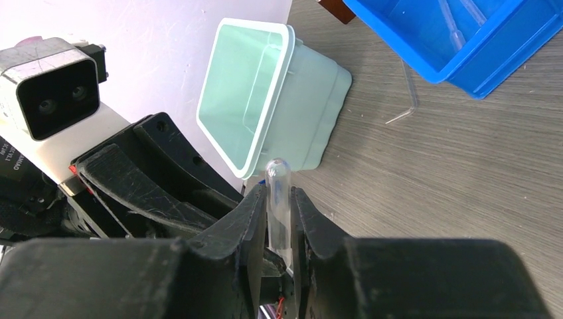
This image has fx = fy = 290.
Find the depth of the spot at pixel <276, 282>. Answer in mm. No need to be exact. ~514 millimeters
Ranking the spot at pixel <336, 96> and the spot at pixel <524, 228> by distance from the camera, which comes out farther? the spot at pixel <336, 96>
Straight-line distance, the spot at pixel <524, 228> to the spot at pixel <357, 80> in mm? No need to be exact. ~278 millimeters
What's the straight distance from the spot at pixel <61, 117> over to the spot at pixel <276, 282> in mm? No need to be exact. ~444 millimeters
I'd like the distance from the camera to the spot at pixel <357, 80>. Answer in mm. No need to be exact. ~436 millimeters
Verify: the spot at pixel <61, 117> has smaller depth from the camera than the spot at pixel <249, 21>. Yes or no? yes
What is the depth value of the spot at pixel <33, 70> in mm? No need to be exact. ~133 millimeters
